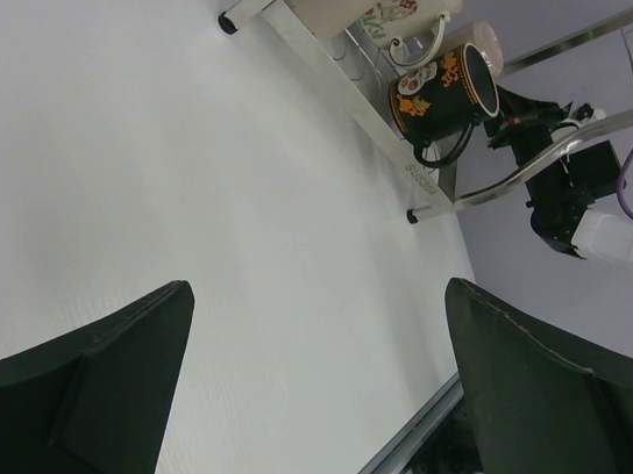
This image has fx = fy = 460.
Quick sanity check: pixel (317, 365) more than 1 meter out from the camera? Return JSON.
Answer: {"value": false}
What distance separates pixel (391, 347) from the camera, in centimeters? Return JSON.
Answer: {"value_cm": 58.8}
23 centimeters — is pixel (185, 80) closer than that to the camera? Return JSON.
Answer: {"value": false}
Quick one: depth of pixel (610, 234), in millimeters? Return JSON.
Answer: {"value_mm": 567}
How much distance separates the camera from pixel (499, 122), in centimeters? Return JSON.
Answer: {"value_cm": 63.0}
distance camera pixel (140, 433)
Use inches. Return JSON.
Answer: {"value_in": 4.3}
